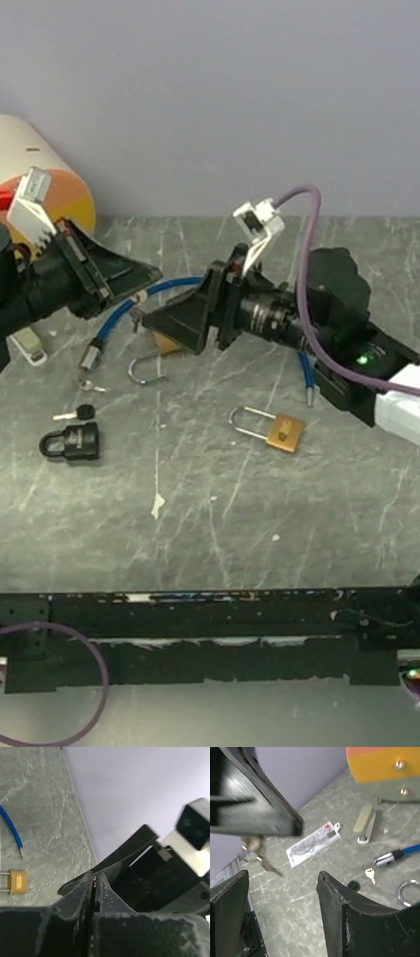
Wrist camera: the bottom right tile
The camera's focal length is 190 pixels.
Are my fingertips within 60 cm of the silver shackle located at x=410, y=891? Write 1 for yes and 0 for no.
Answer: 1
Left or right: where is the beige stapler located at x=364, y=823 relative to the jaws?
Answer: right
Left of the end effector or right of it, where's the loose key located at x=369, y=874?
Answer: right
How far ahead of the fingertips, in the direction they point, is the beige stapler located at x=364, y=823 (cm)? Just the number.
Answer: 27.6
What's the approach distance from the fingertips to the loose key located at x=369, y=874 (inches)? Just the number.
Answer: 6.6
